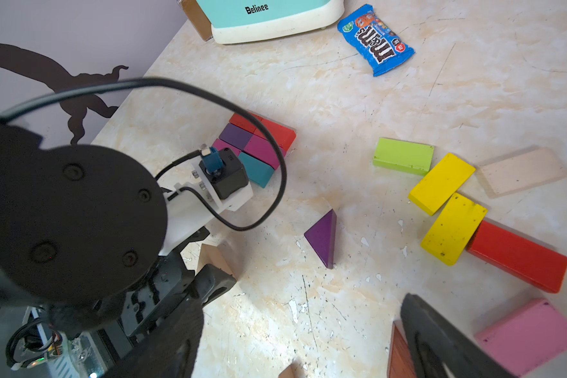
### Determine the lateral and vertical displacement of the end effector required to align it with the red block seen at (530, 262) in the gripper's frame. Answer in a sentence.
Aligning the claw with the red block seen at (530, 262) in the gripper frame takes 19.2 centimeters right and 4.7 centimeters down.

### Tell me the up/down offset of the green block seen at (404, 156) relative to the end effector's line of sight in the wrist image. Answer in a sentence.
Looking through the wrist camera, the vertical separation between the gripper's forward line and the green block seen at (404, 156) is 0.5 centimeters up.

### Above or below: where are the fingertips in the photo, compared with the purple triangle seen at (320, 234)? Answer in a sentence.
In the photo, the fingertips are below the purple triangle seen at (320, 234).

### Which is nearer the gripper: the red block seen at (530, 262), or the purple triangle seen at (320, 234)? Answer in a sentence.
Between the red block seen at (530, 262) and the purple triangle seen at (320, 234), the end effector is closest to the purple triangle.

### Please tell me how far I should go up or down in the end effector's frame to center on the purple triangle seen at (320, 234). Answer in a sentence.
The up/down move of the end effector in its own frame that lines it up with the purple triangle seen at (320, 234) is 5.9 centimeters down.

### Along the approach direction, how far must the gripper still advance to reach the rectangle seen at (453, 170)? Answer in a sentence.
Along the gripper's pointing direction, the rectangle seen at (453, 170) lies ahead of the fingertips by 14.7 centimeters.

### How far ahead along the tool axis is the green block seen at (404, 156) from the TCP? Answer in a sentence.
Ignoring sideways offset, the green block seen at (404, 156) is ahead of the fingertips along the gripper's pointing direction by 17.5 centimeters.

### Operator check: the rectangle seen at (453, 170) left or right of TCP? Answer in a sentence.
To grasp the rectangle seen at (453, 170), the jaws have to slide right.

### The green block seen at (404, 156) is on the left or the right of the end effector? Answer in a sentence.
Compared with the jaws, the green block seen at (404, 156) is off to the right.

